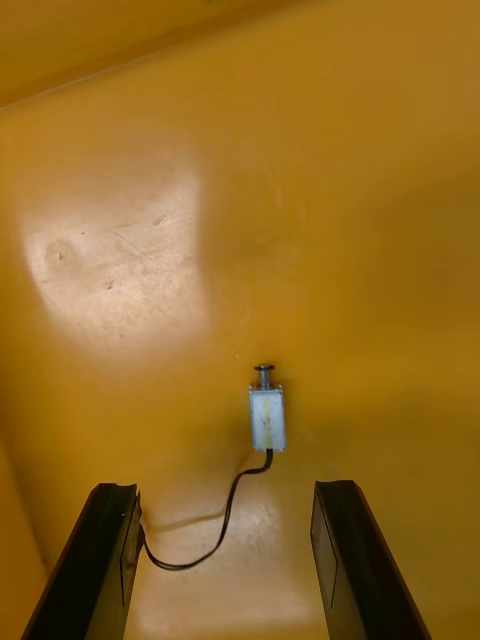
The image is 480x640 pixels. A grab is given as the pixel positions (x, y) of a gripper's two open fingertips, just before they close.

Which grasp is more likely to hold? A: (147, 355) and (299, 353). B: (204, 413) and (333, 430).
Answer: B

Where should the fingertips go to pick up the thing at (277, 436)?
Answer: [[220, 404], [316, 401]]

